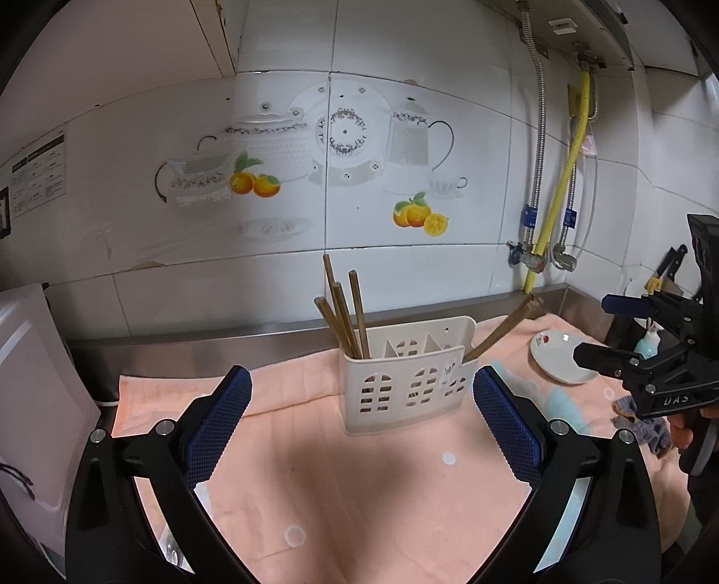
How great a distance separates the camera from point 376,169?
1.167ft

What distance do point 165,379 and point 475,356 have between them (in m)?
0.46

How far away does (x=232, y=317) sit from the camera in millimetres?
373

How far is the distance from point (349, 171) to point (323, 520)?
16.99 inches

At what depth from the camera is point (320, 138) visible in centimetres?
31.4

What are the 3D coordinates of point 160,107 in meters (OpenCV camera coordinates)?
(-0.255, -0.232, 0.220)

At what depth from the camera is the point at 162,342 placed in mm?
325

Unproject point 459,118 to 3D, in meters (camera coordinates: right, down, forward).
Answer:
(0.153, -0.271, 0.356)

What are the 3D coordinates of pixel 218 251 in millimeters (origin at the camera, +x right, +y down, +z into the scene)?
(-190, -52, 330)

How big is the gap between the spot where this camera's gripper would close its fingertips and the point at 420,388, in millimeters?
234

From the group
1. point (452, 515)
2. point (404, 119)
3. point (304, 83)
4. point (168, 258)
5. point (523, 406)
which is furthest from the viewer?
point (404, 119)

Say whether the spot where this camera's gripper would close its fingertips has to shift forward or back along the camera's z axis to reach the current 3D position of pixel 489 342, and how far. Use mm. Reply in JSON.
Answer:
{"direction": "forward", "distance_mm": 181}

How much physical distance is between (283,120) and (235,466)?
441mm

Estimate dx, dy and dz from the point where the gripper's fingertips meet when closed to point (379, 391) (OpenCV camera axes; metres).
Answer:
(0.020, 0.087, 0.189)

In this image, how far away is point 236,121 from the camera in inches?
10.59

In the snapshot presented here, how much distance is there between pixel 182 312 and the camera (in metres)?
0.34

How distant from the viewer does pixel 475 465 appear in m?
0.30

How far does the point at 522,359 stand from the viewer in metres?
0.50

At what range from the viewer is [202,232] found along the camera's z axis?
31.3cm

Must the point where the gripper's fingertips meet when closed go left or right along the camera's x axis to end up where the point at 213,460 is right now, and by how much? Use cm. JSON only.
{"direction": "left", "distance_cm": 5.2}

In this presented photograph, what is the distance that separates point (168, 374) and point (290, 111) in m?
0.42

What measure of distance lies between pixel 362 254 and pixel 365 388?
0.19m

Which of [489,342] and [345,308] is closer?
[345,308]

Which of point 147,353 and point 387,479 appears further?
point 147,353

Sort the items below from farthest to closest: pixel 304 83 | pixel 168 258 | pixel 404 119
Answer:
pixel 404 119 > pixel 168 258 > pixel 304 83

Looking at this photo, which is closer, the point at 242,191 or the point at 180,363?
the point at 242,191

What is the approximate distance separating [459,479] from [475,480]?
0.074ft
